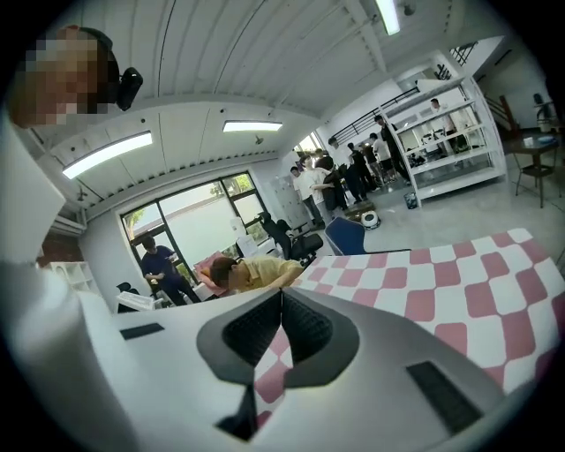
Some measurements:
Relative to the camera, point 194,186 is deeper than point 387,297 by 2.74 metres.
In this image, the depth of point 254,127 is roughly 2.00 metres.
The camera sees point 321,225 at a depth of 3.74 metres.
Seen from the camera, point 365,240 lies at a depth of 2.09 metres.
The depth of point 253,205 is 3.90 metres.
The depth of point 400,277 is 0.27 metres.
